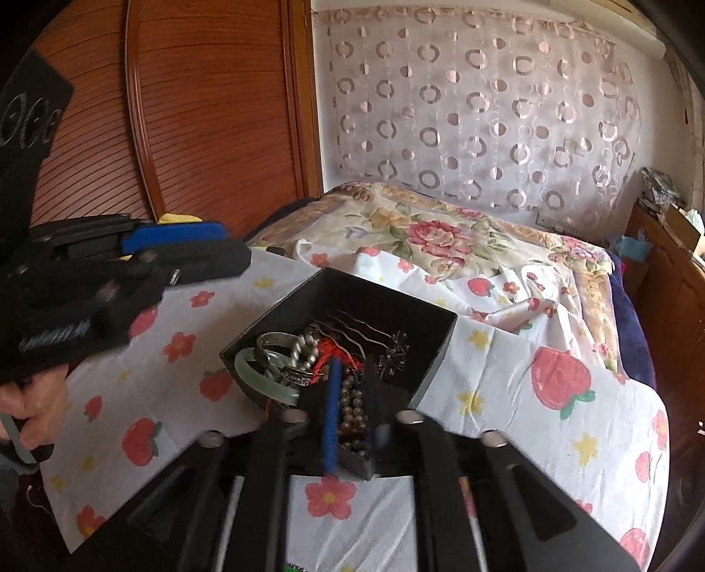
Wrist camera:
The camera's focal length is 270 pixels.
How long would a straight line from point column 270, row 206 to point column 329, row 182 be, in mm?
1246 millimetres
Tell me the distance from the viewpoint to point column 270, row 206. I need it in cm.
109.6 centimetres
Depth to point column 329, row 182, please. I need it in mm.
2183 millimetres
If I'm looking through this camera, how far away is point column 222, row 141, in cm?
75.7 centimetres
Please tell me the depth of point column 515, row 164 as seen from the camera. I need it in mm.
1394 millimetres
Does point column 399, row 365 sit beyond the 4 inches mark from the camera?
yes
